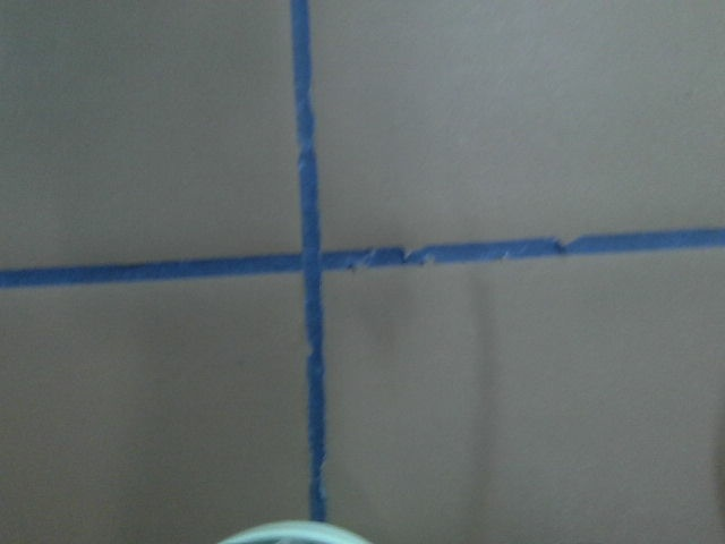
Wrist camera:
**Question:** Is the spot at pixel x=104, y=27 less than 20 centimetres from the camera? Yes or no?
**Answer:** no

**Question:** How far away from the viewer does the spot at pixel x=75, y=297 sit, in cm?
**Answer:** 30.5 centimetres

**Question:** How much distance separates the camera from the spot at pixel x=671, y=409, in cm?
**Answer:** 29.7 centimetres

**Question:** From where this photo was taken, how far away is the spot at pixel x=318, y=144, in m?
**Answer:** 0.304 metres

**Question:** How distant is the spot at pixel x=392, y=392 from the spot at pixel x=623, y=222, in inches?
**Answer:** 6.4 inches

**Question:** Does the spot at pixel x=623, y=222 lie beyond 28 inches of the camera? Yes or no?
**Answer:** no

